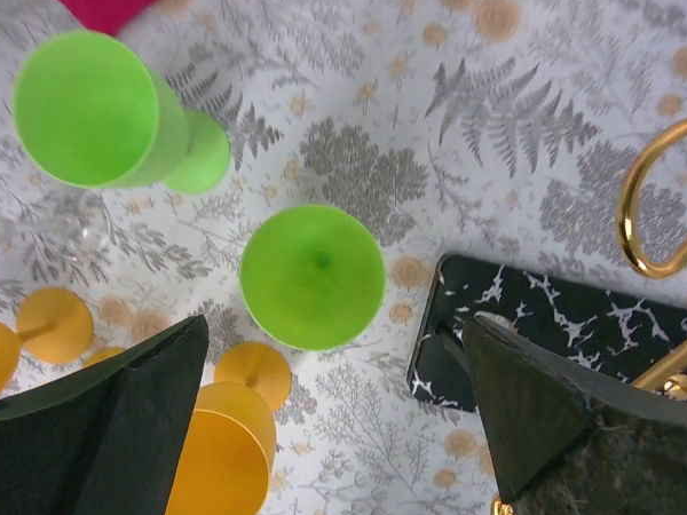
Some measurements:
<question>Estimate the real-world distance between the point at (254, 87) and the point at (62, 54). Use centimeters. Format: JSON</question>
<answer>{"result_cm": 18.0}</answer>
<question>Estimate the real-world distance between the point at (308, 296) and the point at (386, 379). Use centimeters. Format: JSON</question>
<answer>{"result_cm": 18.1}</answer>
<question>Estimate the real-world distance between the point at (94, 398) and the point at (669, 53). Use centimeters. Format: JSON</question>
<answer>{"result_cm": 50.8}</answer>
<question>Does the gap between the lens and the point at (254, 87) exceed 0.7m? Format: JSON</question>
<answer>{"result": false}</answer>
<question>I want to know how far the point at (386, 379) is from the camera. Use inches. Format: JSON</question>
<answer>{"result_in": 16.9}</answer>
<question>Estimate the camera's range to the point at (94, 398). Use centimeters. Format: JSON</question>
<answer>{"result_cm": 8.0}</answer>
